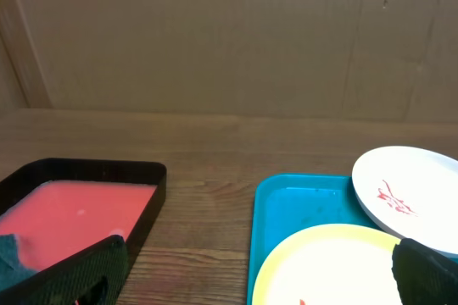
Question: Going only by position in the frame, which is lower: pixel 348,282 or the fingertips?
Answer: Pixel 348,282

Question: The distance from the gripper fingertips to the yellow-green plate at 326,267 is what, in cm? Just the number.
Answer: 21.2

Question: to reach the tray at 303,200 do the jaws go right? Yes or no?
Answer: Yes

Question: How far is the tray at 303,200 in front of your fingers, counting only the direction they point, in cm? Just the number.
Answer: 23.2

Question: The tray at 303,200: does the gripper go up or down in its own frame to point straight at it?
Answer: down

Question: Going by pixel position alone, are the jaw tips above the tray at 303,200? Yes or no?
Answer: No

